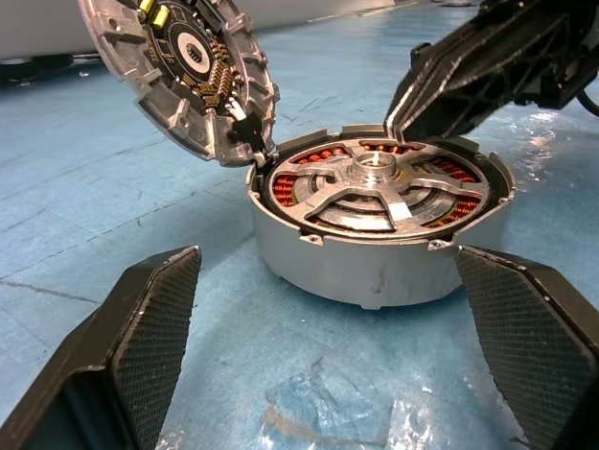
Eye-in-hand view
From where this photo was taken, how far away is the surface at <211, 416>?
A: 0.103 m
B: 0.055 m
A: 0.103 m
how far apart the surface at <211, 416> and the surface at <499, 346>
A: 0.076 m
B: 0.117 m
C: 0.179 m
D: 0.275 m
A: 0.076 m
Hey, which is nearer the camera, the surface at <292, 248> or the surface at <145, 412>?
A: the surface at <145, 412>
B: the surface at <292, 248>
A: the surface at <145, 412>
What's the distance to the surface at <353, 109> from the camera position?
A: 0.144 m
B: 0.066 m
C: 0.310 m
D: 0.672 m
C: 0.310 m
Give me the direct distance from the surface at <145, 412> to the surface at <514, 133>.
A: 0.171 m
B: 0.422 m
C: 0.268 m
C: 0.268 m
